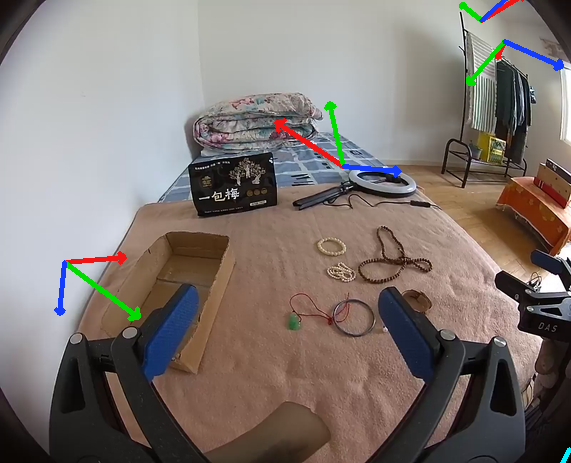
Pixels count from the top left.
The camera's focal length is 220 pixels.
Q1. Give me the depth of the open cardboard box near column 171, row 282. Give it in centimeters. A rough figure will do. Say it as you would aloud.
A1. thirty-nine centimetres

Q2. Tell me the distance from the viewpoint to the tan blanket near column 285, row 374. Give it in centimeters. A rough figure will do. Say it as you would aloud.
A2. twenty-five centimetres

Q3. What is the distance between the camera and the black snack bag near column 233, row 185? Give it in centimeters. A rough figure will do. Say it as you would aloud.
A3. fifty-eight centimetres

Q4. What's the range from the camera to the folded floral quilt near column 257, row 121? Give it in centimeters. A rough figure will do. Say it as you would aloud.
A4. one hundred fourteen centimetres

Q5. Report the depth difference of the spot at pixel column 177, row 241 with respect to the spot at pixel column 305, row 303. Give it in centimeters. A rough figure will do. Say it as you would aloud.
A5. nine centimetres

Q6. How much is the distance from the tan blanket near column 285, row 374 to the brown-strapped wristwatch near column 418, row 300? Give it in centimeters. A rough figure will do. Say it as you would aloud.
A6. twenty-six centimetres

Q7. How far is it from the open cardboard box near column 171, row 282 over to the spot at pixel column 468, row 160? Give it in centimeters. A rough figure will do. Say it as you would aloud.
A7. two hundred nine centimetres

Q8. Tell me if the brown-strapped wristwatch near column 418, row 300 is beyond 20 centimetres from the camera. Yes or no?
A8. yes

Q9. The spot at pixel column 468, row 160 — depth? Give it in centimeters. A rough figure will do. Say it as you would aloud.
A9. one hundred thirty-two centimetres

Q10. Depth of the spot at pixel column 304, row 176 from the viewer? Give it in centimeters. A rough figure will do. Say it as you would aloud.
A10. eighty-four centimetres

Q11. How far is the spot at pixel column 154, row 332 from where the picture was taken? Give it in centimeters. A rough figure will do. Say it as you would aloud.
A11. seven centimetres

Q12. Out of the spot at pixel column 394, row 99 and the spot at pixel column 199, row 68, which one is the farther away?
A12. the spot at pixel column 394, row 99

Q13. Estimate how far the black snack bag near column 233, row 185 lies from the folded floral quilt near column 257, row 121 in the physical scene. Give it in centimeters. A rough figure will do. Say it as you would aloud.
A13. seventy-four centimetres

